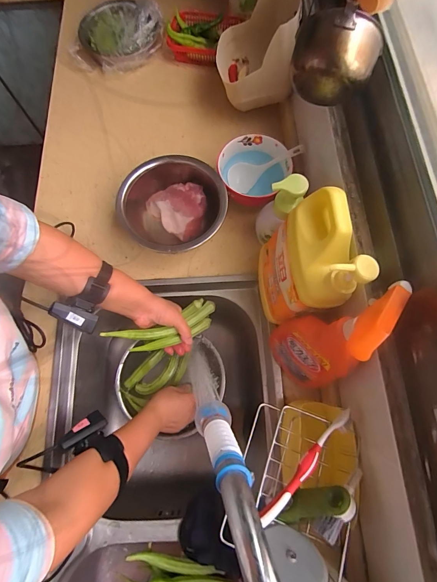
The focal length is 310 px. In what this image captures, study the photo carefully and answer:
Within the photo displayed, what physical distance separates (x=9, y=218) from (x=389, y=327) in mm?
431

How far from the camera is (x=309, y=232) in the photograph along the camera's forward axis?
410 mm

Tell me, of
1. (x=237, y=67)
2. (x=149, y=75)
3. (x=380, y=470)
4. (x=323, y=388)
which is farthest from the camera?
(x=149, y=75)

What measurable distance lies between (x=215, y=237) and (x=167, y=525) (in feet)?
1.66

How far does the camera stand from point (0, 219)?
34.5 centimetres

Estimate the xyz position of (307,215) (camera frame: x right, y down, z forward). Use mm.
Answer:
(118, -101, 417)

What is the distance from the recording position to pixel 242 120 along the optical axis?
73.8cm

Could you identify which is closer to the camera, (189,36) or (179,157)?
(179,157)

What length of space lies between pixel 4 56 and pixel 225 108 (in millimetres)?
985

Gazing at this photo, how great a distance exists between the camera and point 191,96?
78.7 cm

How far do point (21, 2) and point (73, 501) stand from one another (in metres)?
1.48

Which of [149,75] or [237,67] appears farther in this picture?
[149,75]

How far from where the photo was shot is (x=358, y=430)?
42.2 cm

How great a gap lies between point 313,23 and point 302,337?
1.198ft

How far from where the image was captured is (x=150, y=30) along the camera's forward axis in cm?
74.1

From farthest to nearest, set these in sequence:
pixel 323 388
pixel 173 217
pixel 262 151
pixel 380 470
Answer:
pixel 262 151, pixel 173 217, pixel 323 388, pixel 380 470

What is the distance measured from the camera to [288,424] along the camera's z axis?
0.45 meters

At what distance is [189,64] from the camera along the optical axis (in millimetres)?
796

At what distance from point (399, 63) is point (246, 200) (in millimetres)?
285

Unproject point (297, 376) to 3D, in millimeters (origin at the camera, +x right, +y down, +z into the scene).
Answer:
(127, 138, 516)

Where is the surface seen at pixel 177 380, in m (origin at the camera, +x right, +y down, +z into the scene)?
(-0.086, 0.184, 0.642)

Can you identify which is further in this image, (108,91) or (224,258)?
(108,91)

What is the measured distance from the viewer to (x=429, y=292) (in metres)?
0.30
